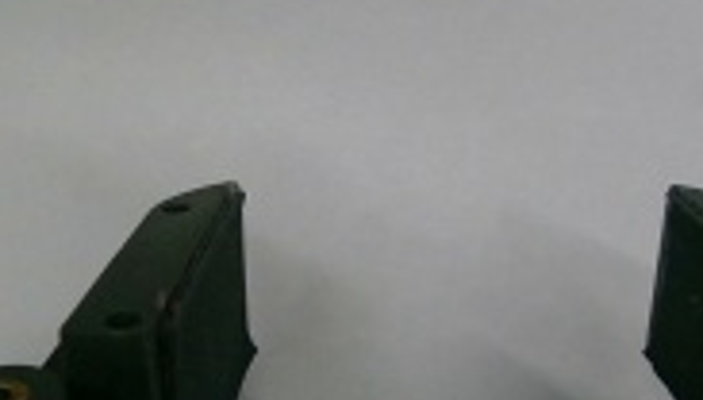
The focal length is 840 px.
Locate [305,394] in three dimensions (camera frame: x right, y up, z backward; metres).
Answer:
(-0.006, -0.026, -0.110)

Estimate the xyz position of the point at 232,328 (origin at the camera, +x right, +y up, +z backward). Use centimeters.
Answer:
(-1.3, -1.4, -9.1)

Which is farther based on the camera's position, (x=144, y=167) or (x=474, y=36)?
(x=474, y=36)

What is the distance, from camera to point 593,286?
125 millimetres

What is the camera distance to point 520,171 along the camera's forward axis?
5.38 inches

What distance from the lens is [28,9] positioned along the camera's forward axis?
14.3 cm

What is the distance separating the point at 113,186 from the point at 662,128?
9.3cm

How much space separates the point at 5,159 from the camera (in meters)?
0.126

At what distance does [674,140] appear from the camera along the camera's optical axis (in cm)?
14.5

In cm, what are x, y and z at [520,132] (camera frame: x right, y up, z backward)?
(2.9, 1.1, -14.2)

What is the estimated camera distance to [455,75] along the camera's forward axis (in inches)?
5.79

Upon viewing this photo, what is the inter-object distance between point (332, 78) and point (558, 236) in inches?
1.82

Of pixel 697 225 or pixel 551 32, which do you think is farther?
pixel 551 32

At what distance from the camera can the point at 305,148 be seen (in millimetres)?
134

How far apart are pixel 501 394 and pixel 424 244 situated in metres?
0.025

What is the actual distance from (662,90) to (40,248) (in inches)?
4.31

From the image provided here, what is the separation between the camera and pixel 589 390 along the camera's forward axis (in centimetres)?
11.6

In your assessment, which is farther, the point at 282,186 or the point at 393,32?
the point at 393,32

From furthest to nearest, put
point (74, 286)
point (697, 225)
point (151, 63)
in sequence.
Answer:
point (151, 63) → point (74, 286) → point (697, 225)

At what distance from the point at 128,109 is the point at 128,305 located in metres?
0.070

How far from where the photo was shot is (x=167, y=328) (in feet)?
0.226

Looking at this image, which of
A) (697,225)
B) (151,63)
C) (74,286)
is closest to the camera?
(697,225)

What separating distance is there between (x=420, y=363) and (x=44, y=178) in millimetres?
61
